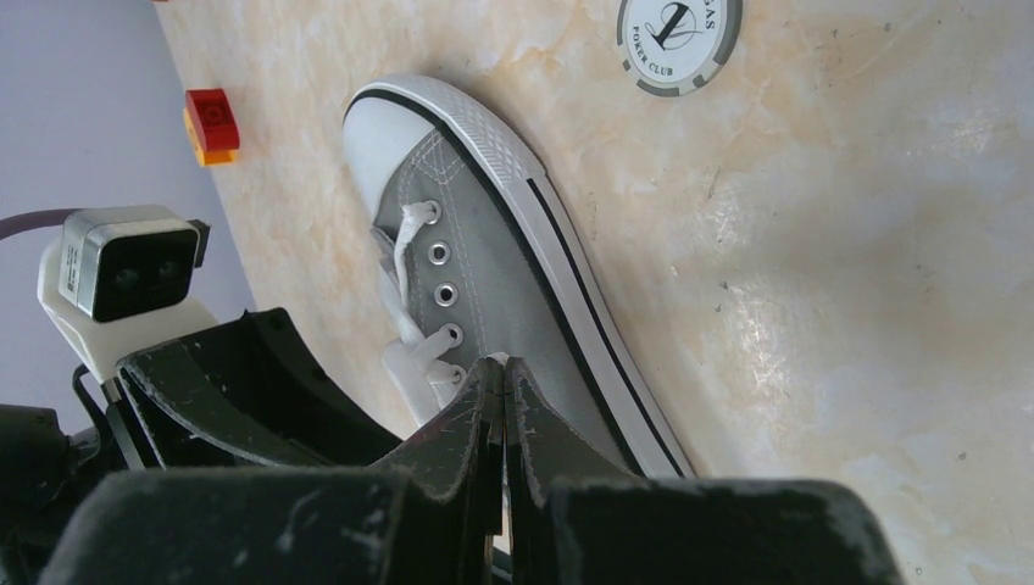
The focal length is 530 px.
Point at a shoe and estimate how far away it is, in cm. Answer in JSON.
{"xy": [489, 291], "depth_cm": 20.2}
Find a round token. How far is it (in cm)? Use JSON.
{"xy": [677, 35], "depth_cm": 15.1}
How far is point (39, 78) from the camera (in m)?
0.634
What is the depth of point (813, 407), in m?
0.154
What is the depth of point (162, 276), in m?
0.231
